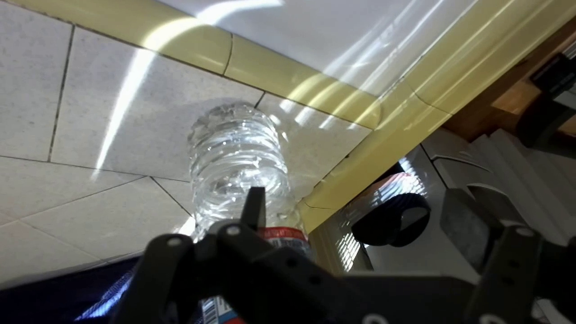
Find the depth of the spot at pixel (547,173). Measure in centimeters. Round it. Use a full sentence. Measured from the camera, the spot at pixel (547,173) is 178 cm away.
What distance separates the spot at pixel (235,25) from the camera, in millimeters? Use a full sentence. The distance between the lens and the spot at pixel (235,25) is 201 mm.
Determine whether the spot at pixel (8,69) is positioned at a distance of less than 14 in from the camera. Yes
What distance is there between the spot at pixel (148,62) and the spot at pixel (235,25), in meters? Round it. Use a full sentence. In the real scene, the spot at pixel (148,62) and the spot at pixel (235,25) are separated by 0.06 m, point to point.
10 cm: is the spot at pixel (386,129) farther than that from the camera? Yes
